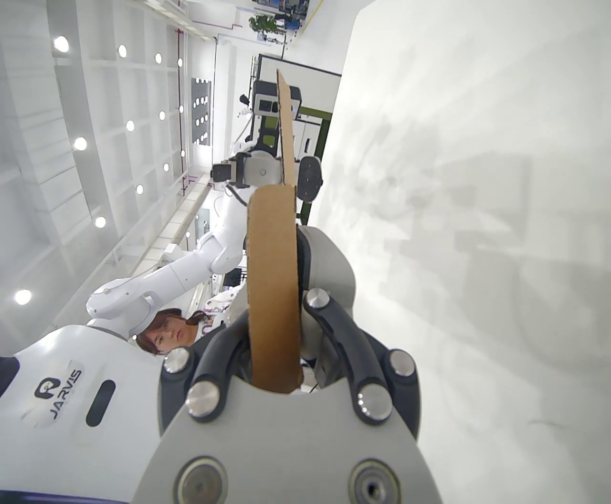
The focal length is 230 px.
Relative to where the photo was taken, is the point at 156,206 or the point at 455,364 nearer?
the point at 455,364

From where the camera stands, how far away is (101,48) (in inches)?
143.08

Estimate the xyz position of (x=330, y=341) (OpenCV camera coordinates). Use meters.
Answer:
(0.010, 0.036, 0.076)

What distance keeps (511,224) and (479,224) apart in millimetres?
27

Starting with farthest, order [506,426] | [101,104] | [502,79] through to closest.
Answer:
[101,104] > [502,79] > [506,426]

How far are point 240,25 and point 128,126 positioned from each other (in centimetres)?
342.0

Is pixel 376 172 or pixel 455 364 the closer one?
pixel 455 364

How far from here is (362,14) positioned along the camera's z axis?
45.2cm

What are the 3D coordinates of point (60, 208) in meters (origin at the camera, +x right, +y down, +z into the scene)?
(-4.054, -0.461, 3.496)

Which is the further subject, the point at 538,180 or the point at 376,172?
the point at 376,172

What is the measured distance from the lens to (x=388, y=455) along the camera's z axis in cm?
4.6

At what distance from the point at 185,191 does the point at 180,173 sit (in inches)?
21.51

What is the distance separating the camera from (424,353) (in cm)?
22.7

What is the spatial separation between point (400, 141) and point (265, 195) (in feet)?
0.908

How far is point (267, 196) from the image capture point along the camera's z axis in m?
0.090

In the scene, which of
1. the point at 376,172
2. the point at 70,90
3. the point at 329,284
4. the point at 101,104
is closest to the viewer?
the point at 329,284

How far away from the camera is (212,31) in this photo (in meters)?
5.137

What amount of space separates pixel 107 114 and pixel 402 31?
5.709 m

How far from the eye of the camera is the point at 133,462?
0.300 m

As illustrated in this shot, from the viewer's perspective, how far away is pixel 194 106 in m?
5.818

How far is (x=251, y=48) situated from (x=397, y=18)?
6.487 meters

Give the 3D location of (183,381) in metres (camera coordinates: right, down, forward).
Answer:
(-0.034, 0.041, 0.061)

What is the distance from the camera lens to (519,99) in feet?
0.499
